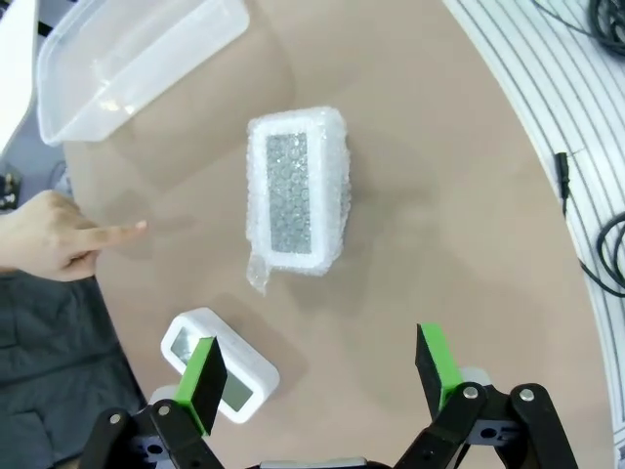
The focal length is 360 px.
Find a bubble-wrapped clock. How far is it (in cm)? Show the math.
Location: (295, 191)
Edges: (298, 110), (298, 272)
Apparent size = 272 − 110 = 162 px
Physical size ≈ 14.7 cm
Depth = focal length × physical size ÷ apparent size = 360 × 14.7 ÷ 162 = 32.7 cm
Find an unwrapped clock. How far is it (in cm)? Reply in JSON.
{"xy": [250, 367], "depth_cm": 36.3}
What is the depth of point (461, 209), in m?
0.333
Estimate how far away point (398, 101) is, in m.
0.344
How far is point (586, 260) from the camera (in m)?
0.406
